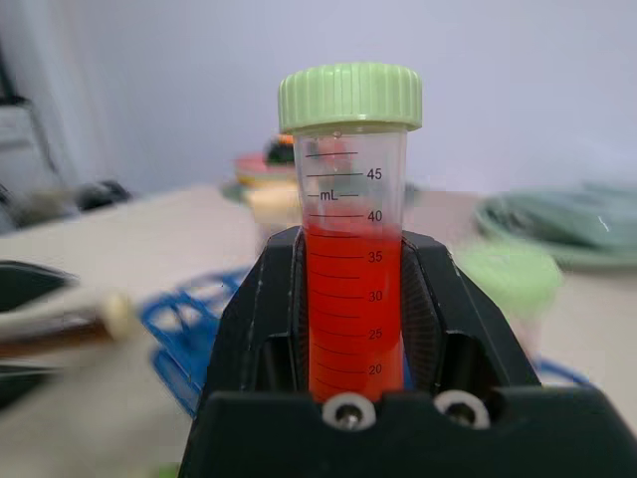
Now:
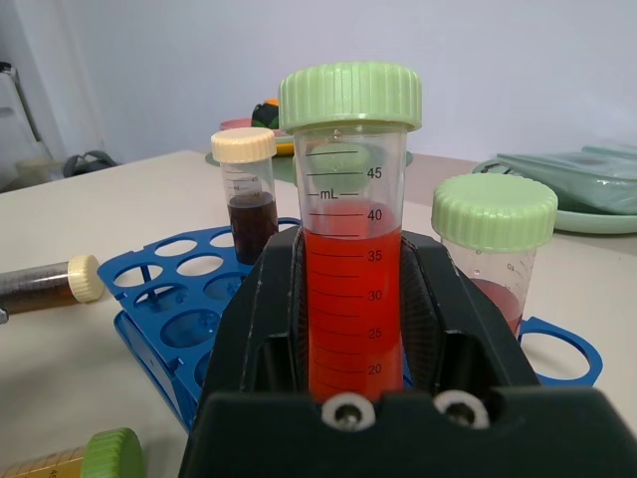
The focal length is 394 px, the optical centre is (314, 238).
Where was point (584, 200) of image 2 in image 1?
[584, 238]
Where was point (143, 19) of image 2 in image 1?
[160, 60]
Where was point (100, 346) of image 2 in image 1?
[132, 379]
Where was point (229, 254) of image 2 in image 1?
hidden
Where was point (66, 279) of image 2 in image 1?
[99, 315]
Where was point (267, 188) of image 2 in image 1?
hidden
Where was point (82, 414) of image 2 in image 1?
[121, 445]
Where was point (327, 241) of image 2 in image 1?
moved
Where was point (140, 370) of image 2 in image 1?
[173, 404]
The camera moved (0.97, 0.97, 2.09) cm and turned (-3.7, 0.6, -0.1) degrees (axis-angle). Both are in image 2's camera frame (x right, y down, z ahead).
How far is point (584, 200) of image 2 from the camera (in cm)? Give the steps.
In image 1: (584, 238)
Lens distortion: small
Corrected for the turn = (584, 238) rotated by (3.7, -0.6, 0.1) degrees = (579, 213)
Parallax in y = 213 − 200 = 13 px
Pixels from centre = 213 − 238 = -25 px
Depth = (focal length × move down − pixels from centre × move ahead) ÷ parallax = (394 × 0.97 − (-25) × 2.09) ÷ 13 = (382.18 − (-52.25)) ÷ 13 = 434.43 ÷ 13 = 33.4 cm
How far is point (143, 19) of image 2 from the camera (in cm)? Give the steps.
In image 1: (160, 60)
Lens distortion: small
Corrected for the turn = (160, 60) rotated by (3.7, -0.6, 0.1) degrees = (150, 27)
Parallax in y = 27 − 19 = 8 px, too small to triangulate
Estimated depth ≈ 90.7 cm
